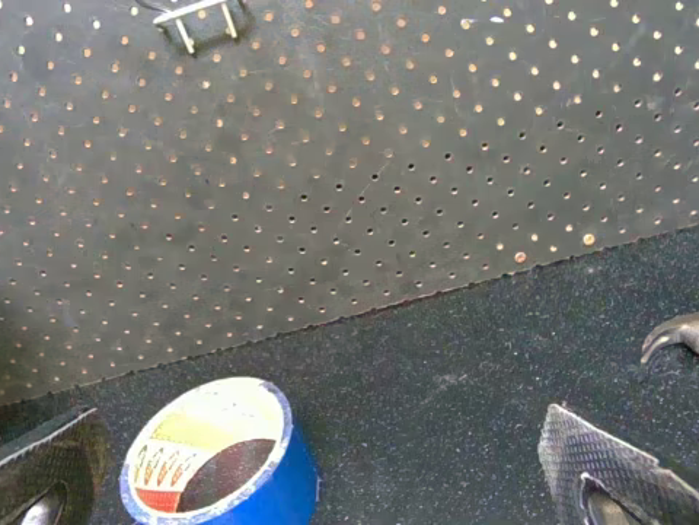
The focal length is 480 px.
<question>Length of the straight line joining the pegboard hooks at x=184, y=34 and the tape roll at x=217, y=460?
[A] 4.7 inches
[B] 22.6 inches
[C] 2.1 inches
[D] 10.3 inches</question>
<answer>D</answer>
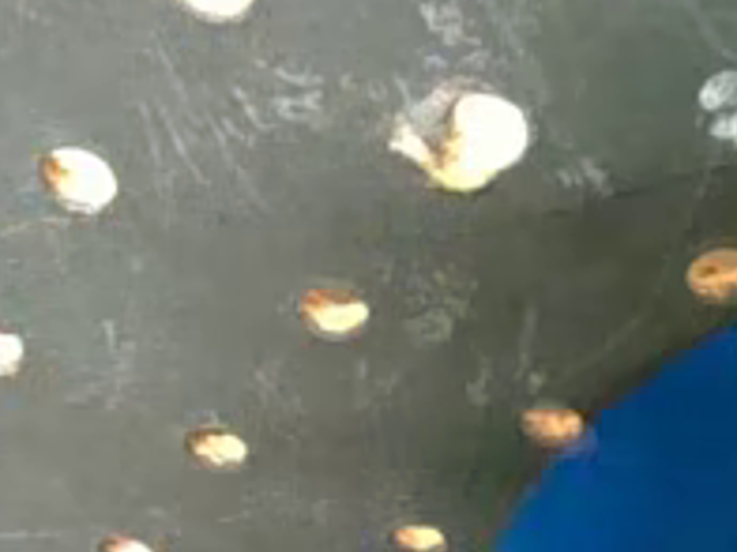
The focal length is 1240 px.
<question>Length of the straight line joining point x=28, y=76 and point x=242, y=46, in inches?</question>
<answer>0.5 inches</answer>
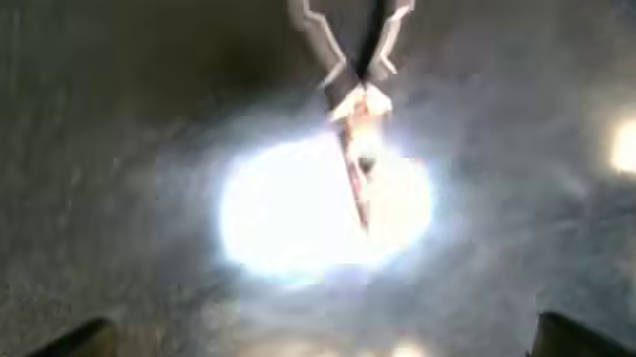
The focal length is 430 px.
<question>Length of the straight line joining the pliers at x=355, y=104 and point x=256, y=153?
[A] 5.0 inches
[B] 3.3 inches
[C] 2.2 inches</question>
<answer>C</answer>
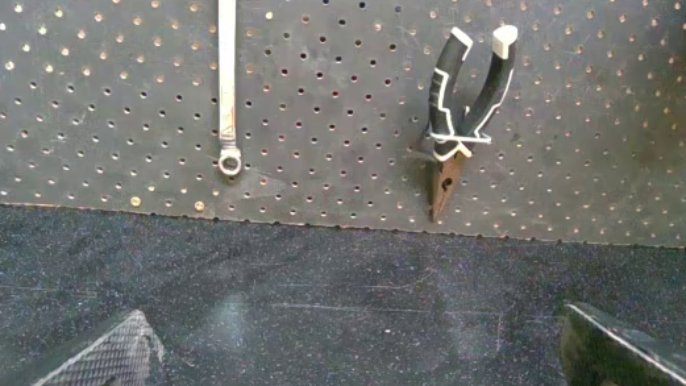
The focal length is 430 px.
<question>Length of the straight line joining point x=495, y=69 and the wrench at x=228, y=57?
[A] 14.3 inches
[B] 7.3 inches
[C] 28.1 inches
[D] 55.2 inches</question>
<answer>B</answer>
